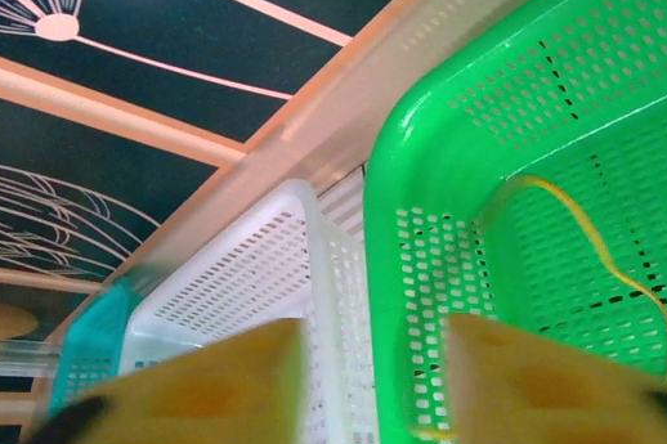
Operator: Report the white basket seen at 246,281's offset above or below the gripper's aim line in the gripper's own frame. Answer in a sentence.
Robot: For the arm to point straight at the white basket seen at 246,281, its up/down shift in the gripper frame is 25.5 centimetres down.
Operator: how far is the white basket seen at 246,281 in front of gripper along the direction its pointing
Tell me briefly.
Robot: Around 31.5 centimetres to go.
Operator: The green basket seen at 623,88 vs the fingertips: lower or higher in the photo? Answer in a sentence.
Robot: The green basket seen at 623,88 is higher in the photo.
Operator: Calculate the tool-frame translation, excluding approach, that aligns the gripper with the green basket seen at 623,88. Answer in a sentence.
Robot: Move the gripper 14.7 centimetres to the right and 2.2 centimetres down.
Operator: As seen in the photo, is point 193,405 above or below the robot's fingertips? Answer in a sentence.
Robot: In the photo, point 193,405 is below the robot's fingertips.
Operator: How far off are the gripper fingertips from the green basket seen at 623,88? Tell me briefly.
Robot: Estimated at 25.5 centimetres.
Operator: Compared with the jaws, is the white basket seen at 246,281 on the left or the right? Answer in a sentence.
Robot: The answer is left.
